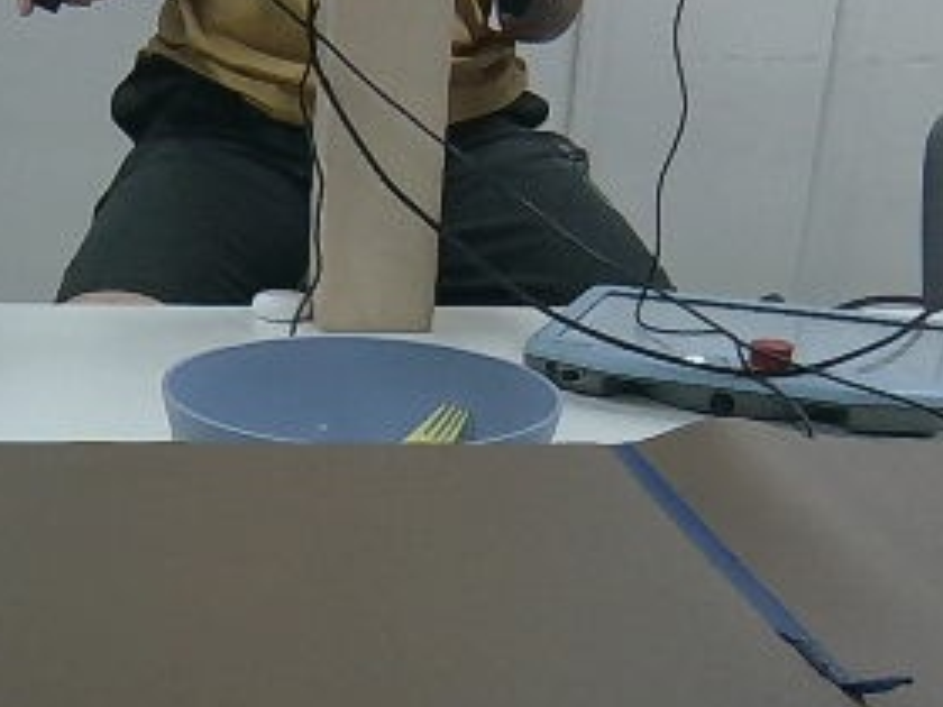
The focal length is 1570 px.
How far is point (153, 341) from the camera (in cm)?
121.0
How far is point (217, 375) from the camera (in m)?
0.815
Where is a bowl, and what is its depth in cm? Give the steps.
Location: (318, 385)
Edge pixels: (163, 388), (554, 388)
Size in pixels = 554 - 163 = 391 px
Actual size ≈ 19.7 cm
Depth = focal length × actual size / size in pixels = 1570 × 19.7 / 391 = 79.1 cm
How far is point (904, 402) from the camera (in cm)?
101.8
